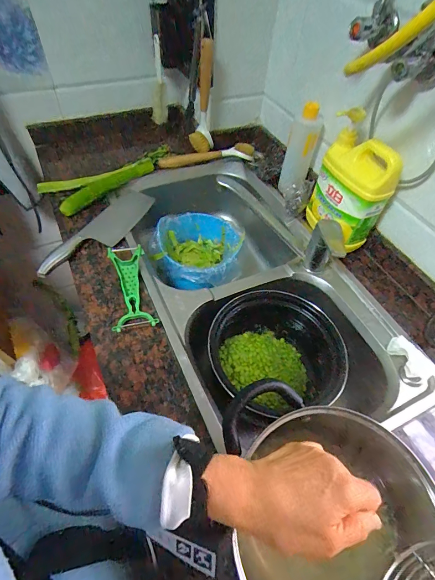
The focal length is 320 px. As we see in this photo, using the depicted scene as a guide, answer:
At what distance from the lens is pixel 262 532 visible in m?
0.22

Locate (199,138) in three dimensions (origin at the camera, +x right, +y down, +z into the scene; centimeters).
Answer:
(-4.8, -40.4, 85.0)

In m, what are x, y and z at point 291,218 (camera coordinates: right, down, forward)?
(0.173, -0.166, 0.745)

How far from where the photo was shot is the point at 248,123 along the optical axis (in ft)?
2.96

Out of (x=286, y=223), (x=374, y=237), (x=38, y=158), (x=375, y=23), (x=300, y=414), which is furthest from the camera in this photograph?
(x=38, y=158)

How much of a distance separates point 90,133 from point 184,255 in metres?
0.47

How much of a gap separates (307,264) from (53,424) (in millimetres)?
535

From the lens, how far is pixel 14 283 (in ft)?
3.85

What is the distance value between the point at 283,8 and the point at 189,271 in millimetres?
614

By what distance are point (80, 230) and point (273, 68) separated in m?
0.62

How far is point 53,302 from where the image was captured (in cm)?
130.4

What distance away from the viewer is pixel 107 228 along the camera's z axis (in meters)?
0.70

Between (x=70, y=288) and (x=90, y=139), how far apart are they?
614 mm

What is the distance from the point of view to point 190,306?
597mm

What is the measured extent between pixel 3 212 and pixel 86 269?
581 mm

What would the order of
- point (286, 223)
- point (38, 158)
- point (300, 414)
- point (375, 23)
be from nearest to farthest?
point (300, 414) → point (375, 23) → point (286, 223) → point (38, 158)

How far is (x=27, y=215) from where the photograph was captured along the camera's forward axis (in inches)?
39.78

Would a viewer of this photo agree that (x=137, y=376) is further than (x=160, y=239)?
No

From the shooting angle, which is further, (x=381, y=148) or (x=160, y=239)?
(x=160, y=239)

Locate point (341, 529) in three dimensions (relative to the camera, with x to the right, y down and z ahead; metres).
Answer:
(0.088, 0.169, 0.226)

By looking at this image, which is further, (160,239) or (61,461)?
(160,239)

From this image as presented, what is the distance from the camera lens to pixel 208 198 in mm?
939

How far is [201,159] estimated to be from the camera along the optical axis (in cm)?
85.4
